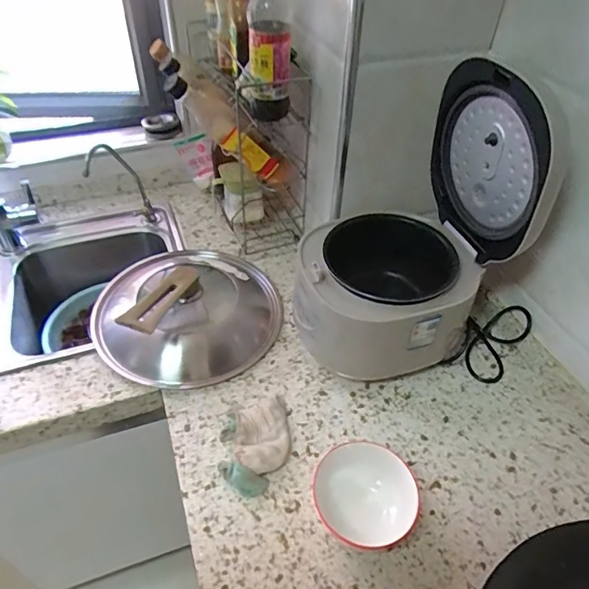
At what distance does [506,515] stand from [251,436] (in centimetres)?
35.1

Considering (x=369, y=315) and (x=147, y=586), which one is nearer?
(x=369, y=315)

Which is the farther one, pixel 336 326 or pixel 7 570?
pixel 7 570

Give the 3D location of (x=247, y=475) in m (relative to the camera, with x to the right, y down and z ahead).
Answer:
(-0.061, 0.234, 0.608)

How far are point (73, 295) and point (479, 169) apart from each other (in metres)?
0.851

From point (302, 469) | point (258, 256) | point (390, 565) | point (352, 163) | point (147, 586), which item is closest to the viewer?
point (390, 565)

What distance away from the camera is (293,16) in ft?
2.320

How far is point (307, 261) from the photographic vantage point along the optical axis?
715 millimetres

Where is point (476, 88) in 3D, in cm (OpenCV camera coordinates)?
(24.1, -27.3, 62.3)

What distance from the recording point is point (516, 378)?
0.765 m

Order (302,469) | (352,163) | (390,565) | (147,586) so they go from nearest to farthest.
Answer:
1. (390,565)
2. (302,469)
3. (352,163)
4. (147,586)

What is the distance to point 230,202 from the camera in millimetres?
977

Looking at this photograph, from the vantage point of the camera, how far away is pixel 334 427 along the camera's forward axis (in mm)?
699

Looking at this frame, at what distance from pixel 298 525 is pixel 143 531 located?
69.9 cm

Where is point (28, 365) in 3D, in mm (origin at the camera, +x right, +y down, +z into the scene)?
(-430, 114, 761)

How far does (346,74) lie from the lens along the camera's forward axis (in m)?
0.699

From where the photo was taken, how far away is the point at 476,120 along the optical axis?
666 millimetres

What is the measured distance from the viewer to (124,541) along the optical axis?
1.114 m

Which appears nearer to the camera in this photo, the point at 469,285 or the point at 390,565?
the point at 390,565

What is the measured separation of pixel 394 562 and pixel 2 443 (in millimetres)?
570

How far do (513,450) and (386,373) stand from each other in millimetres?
207

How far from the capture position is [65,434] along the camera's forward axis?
730 mm

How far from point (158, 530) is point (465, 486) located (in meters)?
0.805
